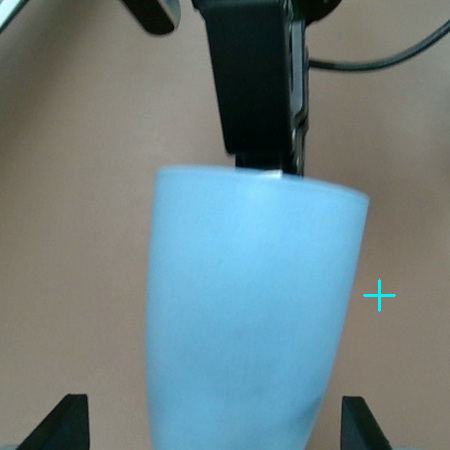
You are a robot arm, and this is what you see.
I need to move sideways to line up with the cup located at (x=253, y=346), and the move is 1.3 cm to the right.
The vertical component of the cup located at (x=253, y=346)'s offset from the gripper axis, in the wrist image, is 3.0 cm up.
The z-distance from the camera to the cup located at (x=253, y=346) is 14.1 cm.
